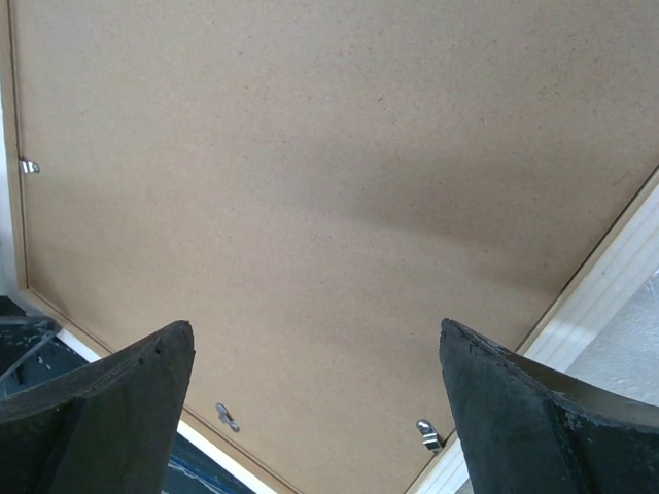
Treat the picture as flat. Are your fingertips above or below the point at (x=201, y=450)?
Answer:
The fingertips appear above the point at (x=201, y=450) in the picture.
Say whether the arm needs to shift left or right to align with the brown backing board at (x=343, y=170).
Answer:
Looks like right.
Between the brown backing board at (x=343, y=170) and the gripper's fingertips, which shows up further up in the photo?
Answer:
The brown backing board at (x=343, y=170) is further up in the photo.
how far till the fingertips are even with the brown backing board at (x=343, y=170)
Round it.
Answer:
0.08 metres forward.
